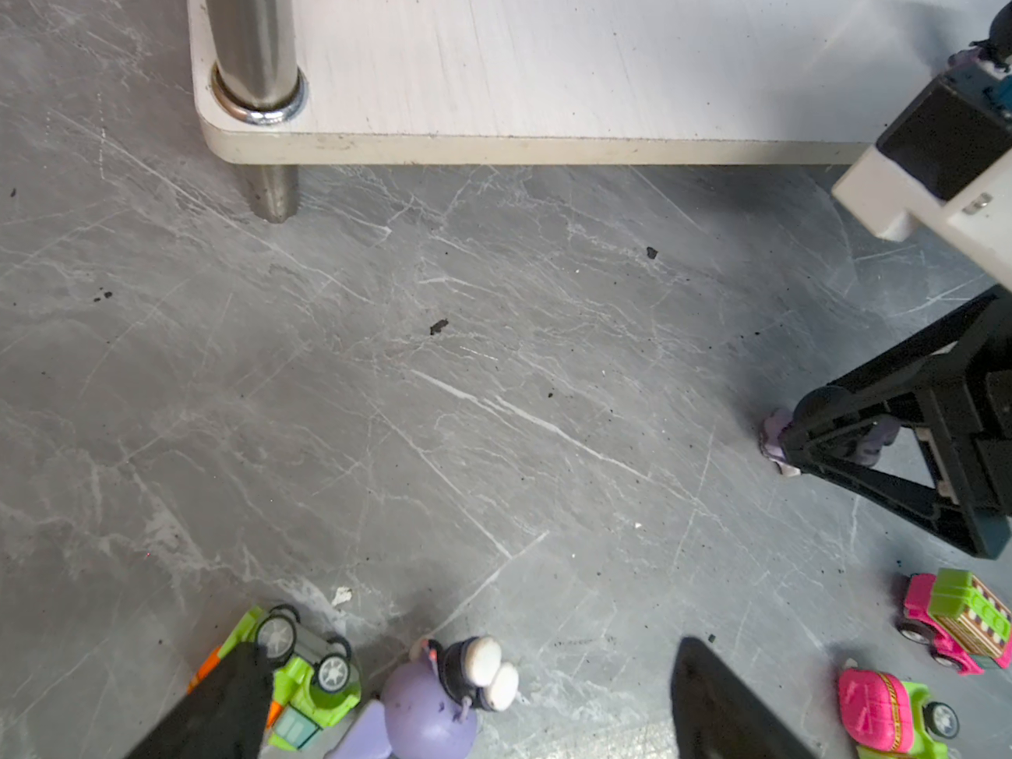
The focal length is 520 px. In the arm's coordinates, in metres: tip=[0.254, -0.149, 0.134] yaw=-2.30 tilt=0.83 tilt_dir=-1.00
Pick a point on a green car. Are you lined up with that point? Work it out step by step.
Green car: pixel (307, 685)
Where the gripper would land if it went straight down: (376, 612)
Offset right in the picture ≈ -0.025 m
Offset up in the picture ≈ -0.018 m
Picture right, in the arm's axes = (cos(yaw), sin(yaw)) = (cos(-2.30), sin(-2.30)) = (-0.666, -0.746)
Picture up, in the arm's axes = (-sin(yaw), cos(yaw)) = (0.746, -0.666)
Move = offset right · picture right + offset up · picture up = -0.025 · (-0.666, -0.746) + (-0.018) · (0.746, -0.666) = (0.003, 0.031) m
Target = tip + move = (0.254, -0.149) + (0.003, 0.031) = (0.257, -0.118) m
Distance to move = √(0.003² + 0.031²) = 0.031 m
Lined up (within 0.02 m)? 0.031 ≥ 0.02, so no
